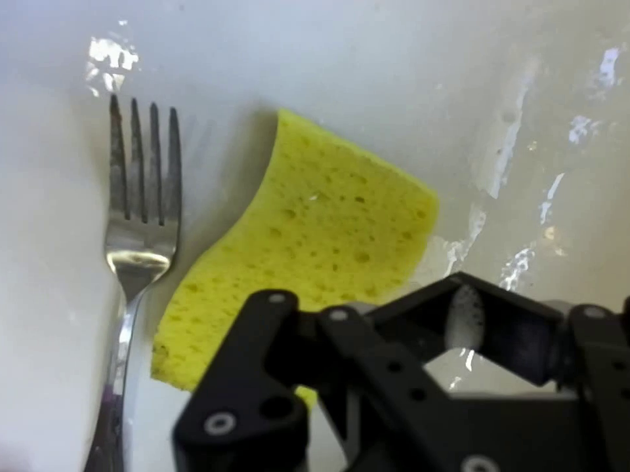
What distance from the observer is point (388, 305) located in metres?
0.13

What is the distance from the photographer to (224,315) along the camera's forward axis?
184 millimetres

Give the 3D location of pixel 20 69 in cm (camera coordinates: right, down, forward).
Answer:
(-10.3, -5.9, 18.0)

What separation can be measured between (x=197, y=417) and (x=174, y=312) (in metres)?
0.10

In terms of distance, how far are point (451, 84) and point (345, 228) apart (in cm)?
7.4

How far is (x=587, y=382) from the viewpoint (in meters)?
0.09

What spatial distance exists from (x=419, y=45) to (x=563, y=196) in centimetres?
9.1

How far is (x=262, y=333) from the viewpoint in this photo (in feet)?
0.38

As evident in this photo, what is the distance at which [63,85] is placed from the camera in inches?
7.18

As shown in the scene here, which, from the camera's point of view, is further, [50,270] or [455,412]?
[50,270]

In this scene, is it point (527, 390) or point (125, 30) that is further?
point (125, 30)

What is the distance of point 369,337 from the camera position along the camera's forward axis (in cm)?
11.2

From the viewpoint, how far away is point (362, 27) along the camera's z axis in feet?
0.60

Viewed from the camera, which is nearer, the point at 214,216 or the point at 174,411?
the point at 214,216

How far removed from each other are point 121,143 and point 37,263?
0.192ft

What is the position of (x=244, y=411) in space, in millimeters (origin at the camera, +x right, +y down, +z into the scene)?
(-13, 32, 90)

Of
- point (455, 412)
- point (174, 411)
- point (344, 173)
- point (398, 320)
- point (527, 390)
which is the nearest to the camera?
point (455, 412)

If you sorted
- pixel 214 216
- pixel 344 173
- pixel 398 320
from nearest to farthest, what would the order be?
pixel 398 320
pixel 344 173
pixel 214 216

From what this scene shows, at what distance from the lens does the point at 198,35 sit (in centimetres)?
18.2

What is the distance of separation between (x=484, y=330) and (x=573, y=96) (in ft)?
0.42

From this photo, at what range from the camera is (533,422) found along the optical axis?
86mm

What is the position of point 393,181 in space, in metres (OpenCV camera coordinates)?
(0.029, -0.020, 0.177)

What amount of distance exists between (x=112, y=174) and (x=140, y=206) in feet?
0.05
